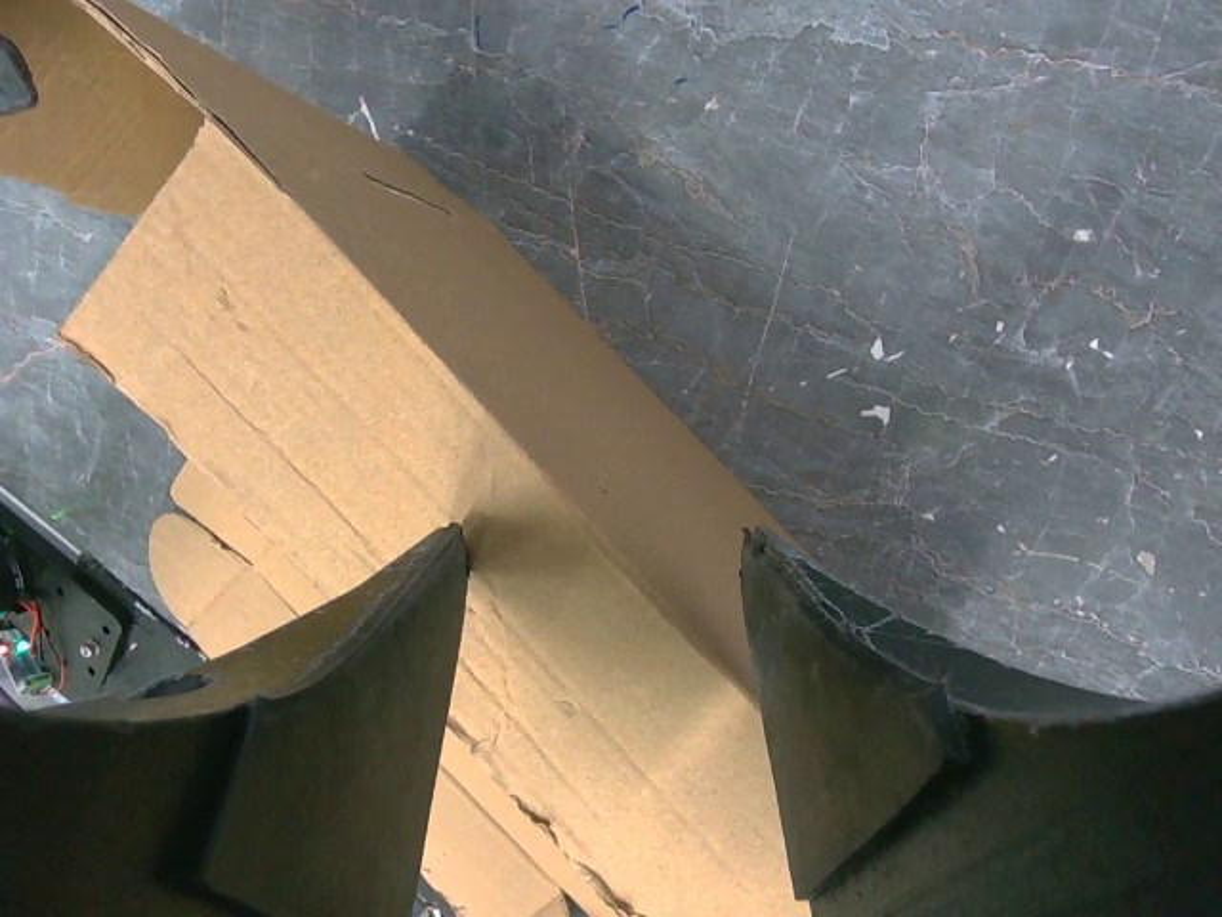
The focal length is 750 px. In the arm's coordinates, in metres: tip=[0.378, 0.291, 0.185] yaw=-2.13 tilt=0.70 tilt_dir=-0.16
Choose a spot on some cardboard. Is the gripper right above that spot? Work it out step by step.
Cardboard: pixel (367, 377)
Spot straight below the gripper: (601, 545)
Gap right in the picture ≈ -0.045 m
Gap up in the picture ≈ 0.033 m
Picture right, in the arm's axes = (cos(yaw), sin(yaw)) = (cos(-2.13), sin(-2.13)) = (-0.531, -0.848)
Picture up, in the arm's axes = (-sin(yaw), cos(yaw)) = (0.848, -0.531)
Move = gap right × picture right + gap up × picture up = -0.045 × (-0.531, -0.848) + 0.033 × (0.848, -0.531) = (0.052, 0.021) m
Goal = tip + move = (0.378, 0.291) + (0.052, 0.021) = (0.430, 0.312) m
Distance to move = √(0.052² + 0.021²) = 0.056 m
Lined up (within 0.02 m)? 0.056 ≥ 0.02, so no
